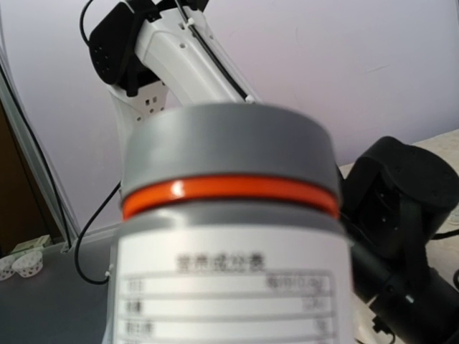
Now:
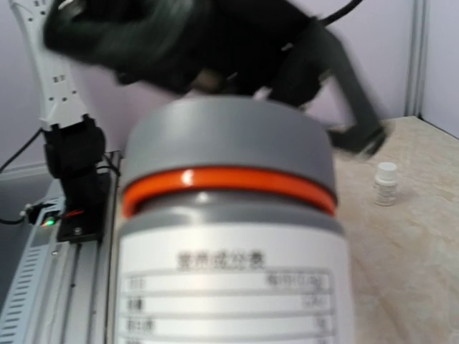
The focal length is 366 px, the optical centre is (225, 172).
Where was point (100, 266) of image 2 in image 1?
hidden
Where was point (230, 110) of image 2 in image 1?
moved
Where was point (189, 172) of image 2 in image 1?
moved
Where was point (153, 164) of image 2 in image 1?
moved
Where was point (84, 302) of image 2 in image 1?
out of view
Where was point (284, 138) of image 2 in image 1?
moved
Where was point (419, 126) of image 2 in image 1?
out of view
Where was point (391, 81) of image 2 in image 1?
[449, 91]
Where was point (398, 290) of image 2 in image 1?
out of view
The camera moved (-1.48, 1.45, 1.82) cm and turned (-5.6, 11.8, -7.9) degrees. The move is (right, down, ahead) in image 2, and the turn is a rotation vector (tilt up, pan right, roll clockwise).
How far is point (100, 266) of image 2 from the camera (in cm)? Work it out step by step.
Match in image 1: hidden, so can't triangulate
Depth by eye ~ 44.6 cm
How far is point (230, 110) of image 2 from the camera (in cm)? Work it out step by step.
Match in image 1: it moved, so can't triangulate
Depth by eye ~ 6.7 cm
